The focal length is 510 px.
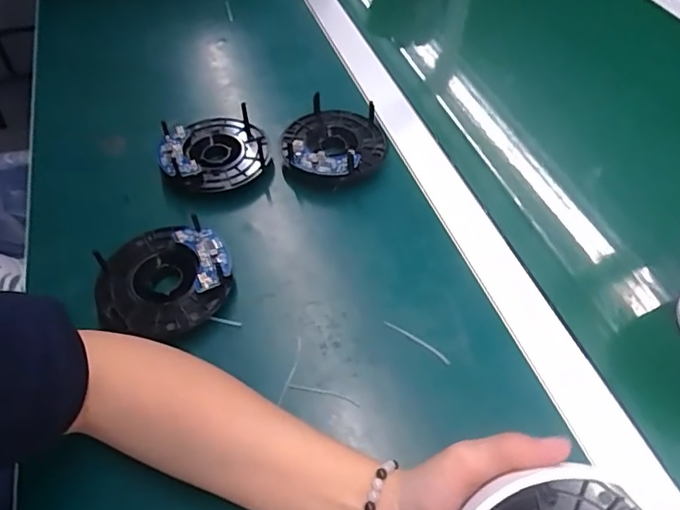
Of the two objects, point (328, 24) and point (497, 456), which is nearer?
point (497, 456)

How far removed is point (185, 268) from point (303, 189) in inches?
5.21

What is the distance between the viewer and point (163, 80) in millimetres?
625

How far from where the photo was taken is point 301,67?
1.937ft

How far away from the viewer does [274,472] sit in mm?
281

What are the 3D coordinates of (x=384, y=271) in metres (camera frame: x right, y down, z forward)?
(0.036, 0.013, 0.415)

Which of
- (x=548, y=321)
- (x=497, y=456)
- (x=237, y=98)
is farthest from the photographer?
(x=548, y=321)

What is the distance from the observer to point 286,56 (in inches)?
24.98

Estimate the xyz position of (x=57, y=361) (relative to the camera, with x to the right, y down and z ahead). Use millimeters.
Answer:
(-161, 61, 293)

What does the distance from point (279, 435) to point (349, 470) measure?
0.044 m

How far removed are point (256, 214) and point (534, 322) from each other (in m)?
1.209

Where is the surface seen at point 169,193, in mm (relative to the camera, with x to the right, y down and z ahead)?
(-153, -55, 460)

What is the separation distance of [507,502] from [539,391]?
108 mm

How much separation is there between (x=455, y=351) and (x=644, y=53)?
79.0cm

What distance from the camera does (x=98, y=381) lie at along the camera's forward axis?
0.977 feet

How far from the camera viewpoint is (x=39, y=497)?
0.285 m

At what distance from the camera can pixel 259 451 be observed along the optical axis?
0.932ft

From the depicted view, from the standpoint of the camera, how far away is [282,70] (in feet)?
1.974

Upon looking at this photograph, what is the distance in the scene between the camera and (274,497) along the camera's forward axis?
28.0 cm

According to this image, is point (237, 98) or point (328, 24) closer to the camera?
point (237, 98)

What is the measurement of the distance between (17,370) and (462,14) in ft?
2.627

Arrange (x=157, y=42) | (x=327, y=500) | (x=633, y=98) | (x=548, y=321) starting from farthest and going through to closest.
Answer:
(x=548, y=321)
(x=633, y=98)
(x=157, y=42)
(x=327, y=500)

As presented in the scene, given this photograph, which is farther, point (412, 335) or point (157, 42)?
point (157, 42)
